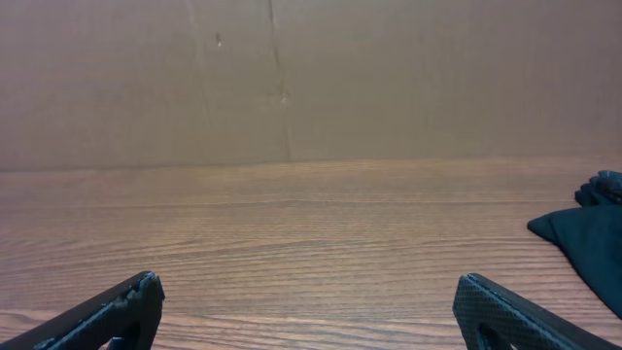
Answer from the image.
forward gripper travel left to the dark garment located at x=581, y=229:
0.23 metres
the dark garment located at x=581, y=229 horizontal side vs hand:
right
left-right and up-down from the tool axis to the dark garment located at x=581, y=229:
0.31 metres to the right, 0.13 metres down
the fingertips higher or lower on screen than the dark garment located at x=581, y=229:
lower
